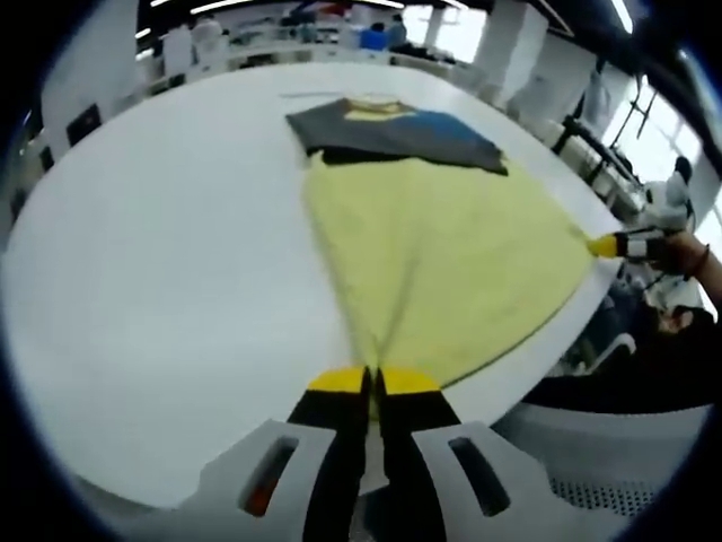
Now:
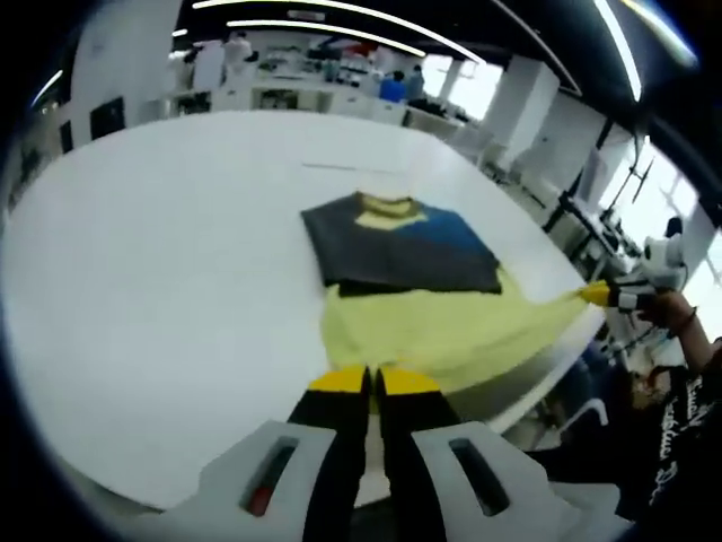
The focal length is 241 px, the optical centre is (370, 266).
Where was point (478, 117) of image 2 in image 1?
[468, 61]
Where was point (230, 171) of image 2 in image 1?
[206, 114]
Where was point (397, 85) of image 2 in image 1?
[378, 34]
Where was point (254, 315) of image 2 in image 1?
[223, 223]
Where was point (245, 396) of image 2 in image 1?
[205, 324]
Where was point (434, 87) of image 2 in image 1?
[418, 35]
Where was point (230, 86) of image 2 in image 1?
[204, 63]
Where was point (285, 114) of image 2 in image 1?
[264, 67]
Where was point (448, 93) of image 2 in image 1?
[433, 39]
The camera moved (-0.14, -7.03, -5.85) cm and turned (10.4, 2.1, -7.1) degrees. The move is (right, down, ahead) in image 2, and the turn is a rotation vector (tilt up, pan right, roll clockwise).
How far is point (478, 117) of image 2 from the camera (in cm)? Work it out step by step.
In image 1: (468, 61)
Lens distortion: too large to triangulate
Depth ≈ 392.7 cm
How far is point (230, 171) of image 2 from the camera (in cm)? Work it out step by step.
In image 1: (206, 114)
Lens distortion: too large to triangulate
Depth ≈ 40.6 cm
